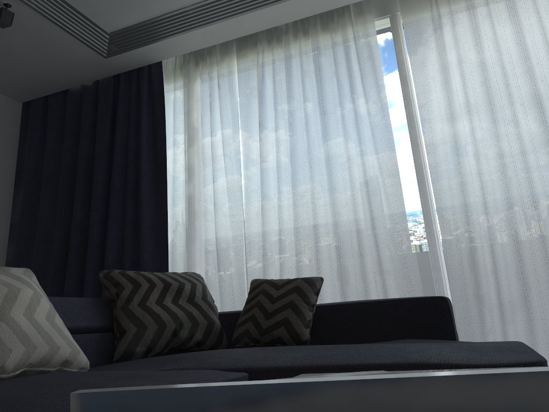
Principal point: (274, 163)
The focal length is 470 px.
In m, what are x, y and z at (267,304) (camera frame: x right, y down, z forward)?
(-0.04, 0.68, 2.29)

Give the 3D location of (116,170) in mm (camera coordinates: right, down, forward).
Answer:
(-1263, 53, 3789)

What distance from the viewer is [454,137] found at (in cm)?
284

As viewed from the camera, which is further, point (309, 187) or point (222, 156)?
point (222, 156)

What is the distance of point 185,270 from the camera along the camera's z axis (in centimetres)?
346

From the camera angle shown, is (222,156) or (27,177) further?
(27,177)

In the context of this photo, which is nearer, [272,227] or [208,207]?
[272,227]

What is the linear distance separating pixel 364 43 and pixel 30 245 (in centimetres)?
317

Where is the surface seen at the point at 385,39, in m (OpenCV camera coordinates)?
(0.80, -0.90, 3.44)

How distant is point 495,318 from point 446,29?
6.00ft

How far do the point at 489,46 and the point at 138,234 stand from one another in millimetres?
2810

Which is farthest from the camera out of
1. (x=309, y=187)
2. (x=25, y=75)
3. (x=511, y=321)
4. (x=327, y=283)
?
(x=25, y=75)

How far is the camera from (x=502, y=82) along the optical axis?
2892 millimetres

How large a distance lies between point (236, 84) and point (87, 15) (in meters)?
1.17

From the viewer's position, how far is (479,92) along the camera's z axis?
294 centimetres

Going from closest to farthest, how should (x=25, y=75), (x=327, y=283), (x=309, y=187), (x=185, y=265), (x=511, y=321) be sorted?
(x=511, y=321)
(x=327, y=283)
(x=309, y=187)
(x=185, y=265)
(x=25, y=75)

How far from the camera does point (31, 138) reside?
14.0ft

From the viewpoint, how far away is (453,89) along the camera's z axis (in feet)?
9.81

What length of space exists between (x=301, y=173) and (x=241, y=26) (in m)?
1.20

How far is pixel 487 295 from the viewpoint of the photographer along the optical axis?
8.59 feet

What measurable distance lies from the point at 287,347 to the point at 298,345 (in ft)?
1.07

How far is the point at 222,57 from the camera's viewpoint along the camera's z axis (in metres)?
3.84

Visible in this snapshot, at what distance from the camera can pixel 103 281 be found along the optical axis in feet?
7.64
